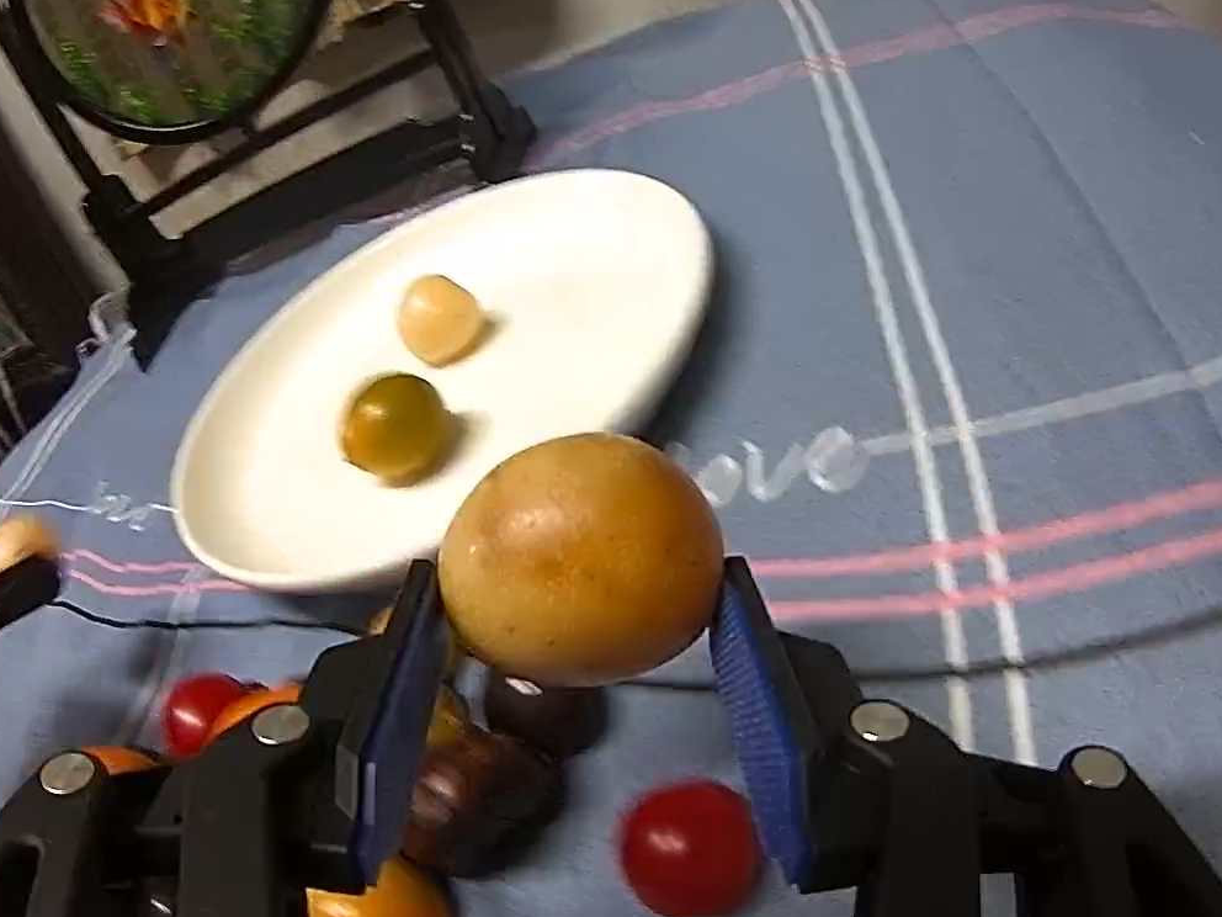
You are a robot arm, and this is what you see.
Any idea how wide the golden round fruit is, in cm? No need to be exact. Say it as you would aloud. Four centimetres
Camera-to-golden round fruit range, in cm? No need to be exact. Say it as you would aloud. Ten centimetres
